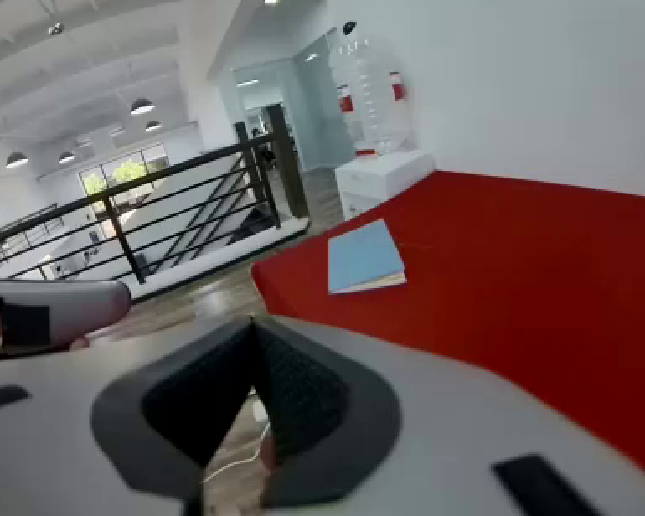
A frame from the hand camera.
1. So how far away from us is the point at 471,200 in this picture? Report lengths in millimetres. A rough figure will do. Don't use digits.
Seven hundred thirteen millimetres.
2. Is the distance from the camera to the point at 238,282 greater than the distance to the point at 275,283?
Yes.
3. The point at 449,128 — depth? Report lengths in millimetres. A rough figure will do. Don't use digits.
Eight hundred thirty-four millimetres.
